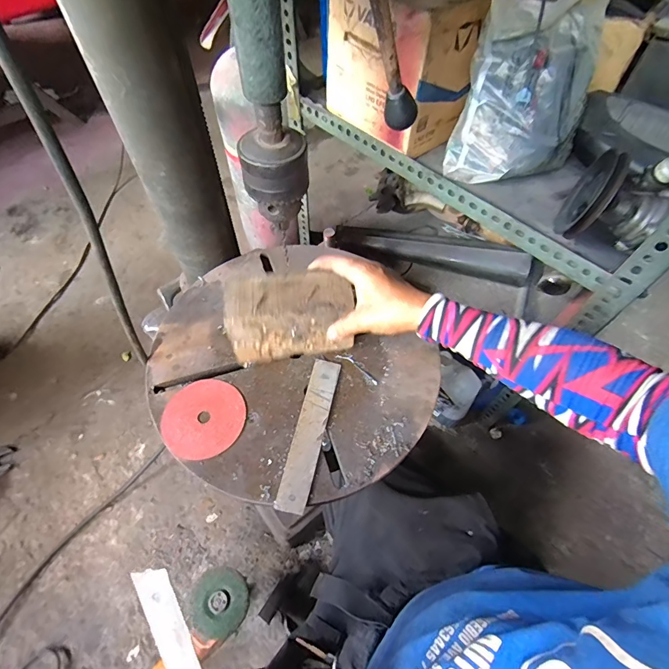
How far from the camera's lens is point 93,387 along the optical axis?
948mm

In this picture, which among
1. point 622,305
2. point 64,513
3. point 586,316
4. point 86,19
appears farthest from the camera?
point 64,513

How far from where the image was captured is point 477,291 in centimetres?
112.9

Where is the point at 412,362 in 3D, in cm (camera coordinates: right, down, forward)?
(10.7, 3.8, 53.5)

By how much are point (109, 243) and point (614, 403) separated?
1279mm

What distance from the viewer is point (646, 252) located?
1.415 ft

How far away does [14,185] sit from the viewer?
1389 mm

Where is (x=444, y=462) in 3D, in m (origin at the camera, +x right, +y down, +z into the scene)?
(0.245, 0.285, 0.872)

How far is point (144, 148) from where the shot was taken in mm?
453

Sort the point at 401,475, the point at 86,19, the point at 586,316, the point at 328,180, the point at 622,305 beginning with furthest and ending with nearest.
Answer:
the point at 328,180 → the point at 401,475 → the point at 586,316 → the point at 622,305 → the point at 86,19

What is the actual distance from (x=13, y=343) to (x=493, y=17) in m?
1.228

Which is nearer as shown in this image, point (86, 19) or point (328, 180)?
point (86, 19)

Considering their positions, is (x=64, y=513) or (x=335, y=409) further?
(x=64, y=513)

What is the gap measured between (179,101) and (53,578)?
2.844ft

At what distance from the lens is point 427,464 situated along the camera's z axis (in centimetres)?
86.8

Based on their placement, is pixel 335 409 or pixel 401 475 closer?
pixel 335 409

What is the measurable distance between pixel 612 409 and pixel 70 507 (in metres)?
0.965

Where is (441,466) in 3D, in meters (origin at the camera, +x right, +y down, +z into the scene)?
(0.236, 0.291, 0.869)

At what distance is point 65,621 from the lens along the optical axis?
0.716 metres

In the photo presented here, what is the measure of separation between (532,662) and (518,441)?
2.213 ft

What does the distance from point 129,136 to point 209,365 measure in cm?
28.8

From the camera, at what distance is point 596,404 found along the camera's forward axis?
34.6 centimetres

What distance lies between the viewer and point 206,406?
49.5cm
